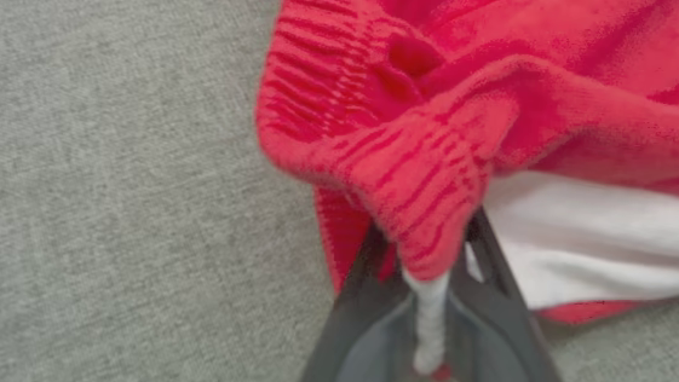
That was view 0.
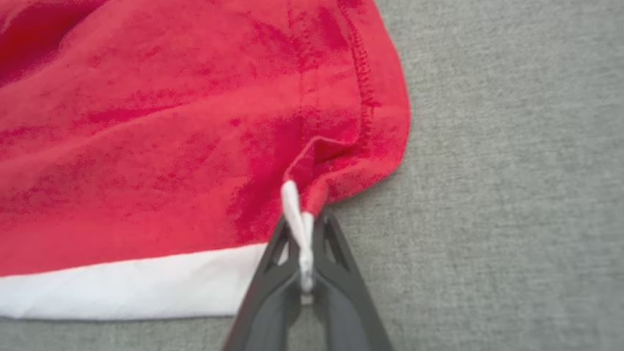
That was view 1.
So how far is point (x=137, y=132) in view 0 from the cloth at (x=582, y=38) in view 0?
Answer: Roughly 109 millimetres.
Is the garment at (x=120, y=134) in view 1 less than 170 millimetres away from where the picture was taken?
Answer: Yep.
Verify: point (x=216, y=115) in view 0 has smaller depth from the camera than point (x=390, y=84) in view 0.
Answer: Nope.
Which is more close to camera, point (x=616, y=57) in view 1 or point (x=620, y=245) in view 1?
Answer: Point (x=620, y=245) in view 1.
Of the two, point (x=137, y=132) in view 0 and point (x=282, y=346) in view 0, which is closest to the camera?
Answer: Point (x=282, y=346) in view 0.
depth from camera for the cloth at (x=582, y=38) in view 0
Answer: Roughly 135 millimetres.
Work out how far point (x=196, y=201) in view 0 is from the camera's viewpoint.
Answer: Roughly 136 millimetres.
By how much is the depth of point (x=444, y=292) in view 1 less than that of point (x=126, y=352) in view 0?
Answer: 30 millimetres.
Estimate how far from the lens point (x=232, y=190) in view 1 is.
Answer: Roughly 111 millimetres.
